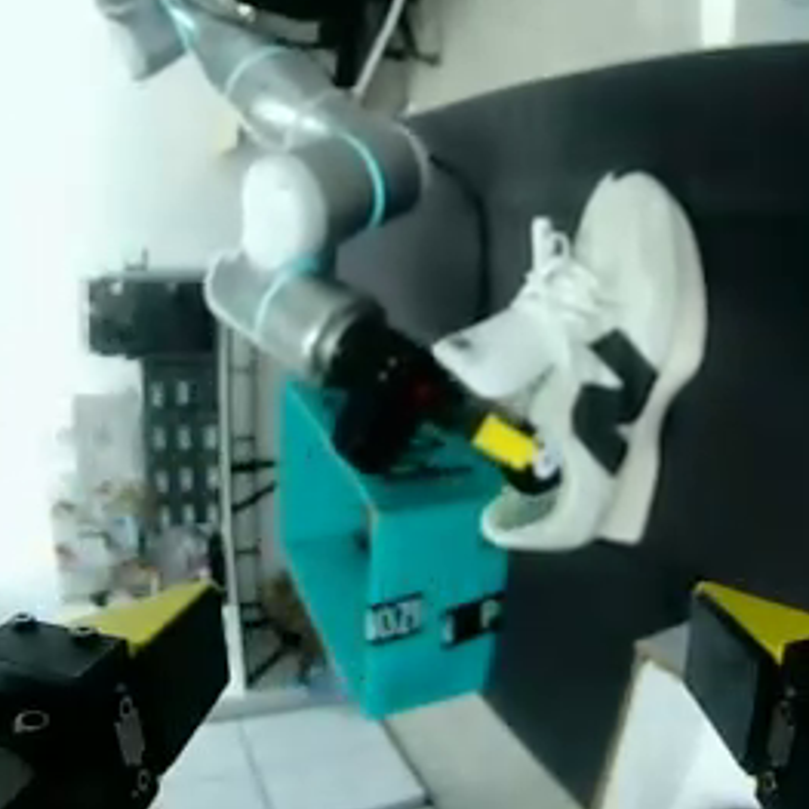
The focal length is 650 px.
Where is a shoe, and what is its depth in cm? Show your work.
Position in the image: (598, 339)
Endpoints: (561, 236), (590, 539)
Apparent size = √((590 - 561)² + (539 - 236)²) = 304 px
Real size ≈ 22.3 cm
Depth = focal length · real size / apparent size = 650 · 22.3 / 304 = 47.7 cm
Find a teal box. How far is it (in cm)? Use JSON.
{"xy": [401, 579], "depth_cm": 60.6}
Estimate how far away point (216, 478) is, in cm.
302.6
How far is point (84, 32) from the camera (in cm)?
253.4
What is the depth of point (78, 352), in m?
2.87
